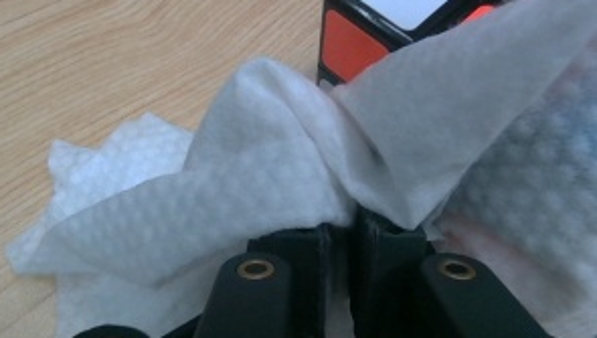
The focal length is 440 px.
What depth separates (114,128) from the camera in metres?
0.126

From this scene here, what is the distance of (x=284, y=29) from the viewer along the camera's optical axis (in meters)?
0.144

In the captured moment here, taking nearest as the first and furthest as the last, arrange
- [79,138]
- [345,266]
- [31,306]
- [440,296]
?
[440,296], [345,266], [31,306], [79,138]

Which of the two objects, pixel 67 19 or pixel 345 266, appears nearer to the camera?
pixel 345 266

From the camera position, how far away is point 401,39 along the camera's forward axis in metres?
0.095

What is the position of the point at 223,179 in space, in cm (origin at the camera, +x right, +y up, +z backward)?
(-1.1, -0.2, -6.7)

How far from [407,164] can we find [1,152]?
0.380ft

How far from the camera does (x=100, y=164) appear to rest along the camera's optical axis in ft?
0.353

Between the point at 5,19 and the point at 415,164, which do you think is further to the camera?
the point at 5,19

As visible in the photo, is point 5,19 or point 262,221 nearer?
point 262,221

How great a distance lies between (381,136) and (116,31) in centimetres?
11.2

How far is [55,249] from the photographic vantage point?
0.094 meters

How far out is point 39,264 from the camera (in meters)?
0.105

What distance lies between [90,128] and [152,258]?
2.58 inches

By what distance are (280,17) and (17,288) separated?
0.359ft

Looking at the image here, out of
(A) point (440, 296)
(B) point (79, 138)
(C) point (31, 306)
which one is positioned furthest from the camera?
(B) point (79, 138)

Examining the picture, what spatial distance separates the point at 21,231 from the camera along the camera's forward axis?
0.112 meters

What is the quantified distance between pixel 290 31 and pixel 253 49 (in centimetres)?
1.4

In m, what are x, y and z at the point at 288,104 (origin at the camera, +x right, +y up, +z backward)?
(-0.002, 0.010, -0.066)

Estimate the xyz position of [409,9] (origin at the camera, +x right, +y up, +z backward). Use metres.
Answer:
(0.024, 0.035, -0.098)

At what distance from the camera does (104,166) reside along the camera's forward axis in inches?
4.20

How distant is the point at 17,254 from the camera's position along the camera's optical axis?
10.9 centimetres

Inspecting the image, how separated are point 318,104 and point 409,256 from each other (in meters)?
0.027
